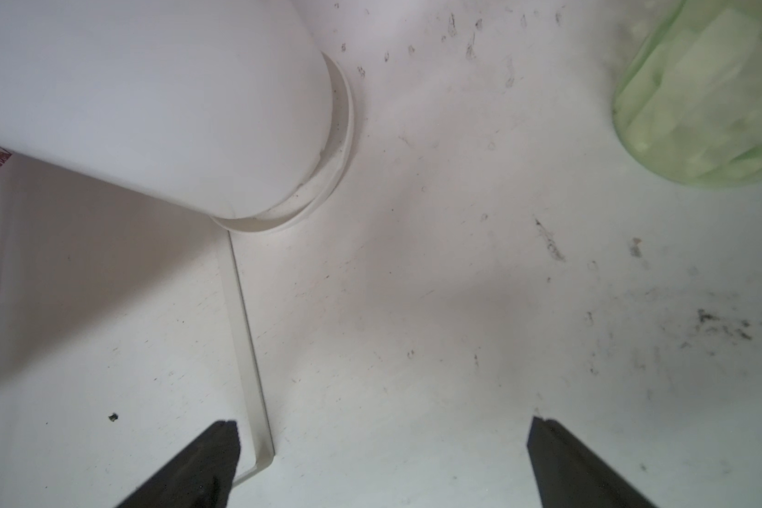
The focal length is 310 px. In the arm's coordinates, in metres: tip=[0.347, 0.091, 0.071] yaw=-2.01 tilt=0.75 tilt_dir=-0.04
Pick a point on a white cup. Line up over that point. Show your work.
White cup: at (153, 91)
Going straight down, the gripper lands at: (427, 396)
Error right in the image ≈ -0.056 m
Error up in the image ≈ 0.093 m
Image right, in the arm's axes = (cos(yaw), sin(yaw)) = (cos(-2.01), sin(-2.01)) = (-0.425, -0.905)
Image up, in the arm's axes = (-sin(yaw), cos(yaw)) = (0.905, -0.425)
Move = error right · image right + error up · image up = -0.056 · (-0.425, -0.905) + 0.093 · (0.905, -0.425) = (0.108, 0.011) m
New position = tip + move = (0.347, 0.091) + (0.108, 0.011) = (0.455, 0.102) m
Distance to move = √(0.108² + 0.011²) = 0.109 m
Already lined up (within 0.02 m)? 0.109 ≥ 0.02, so no
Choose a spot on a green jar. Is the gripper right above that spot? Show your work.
Green jar: at (727, 91)
Going straight down, the gripper lands at: (427, 396)
Error right in the image ≈ 0.107 m
Error up in the image ≈ 0.098 m
Image right, in the arm's axes = (cos(yaw), sin(yaw)) = (cos(-2.01), sin(-2.01)) = (-0.425, -0.905)
Image up, in the arm's axes = (-sin(yaw), cos(yaw)) = (0.905, -0.425)
Move = error right · image right + error up · image up = 0.107 · (-0.425, -0.905) + 0.098 · (0.905, -0.425) = (0.043, -0.138) m
New position = tip + move = (0.347, 0.091) + (0.043, -0.138) = (0.390, -0.047) m
Distance to move = √(0.043² + (-0.138)²) = 0.145 m
Lined up (within 0.02 m)? 0.145 ≥ 0.02, so no
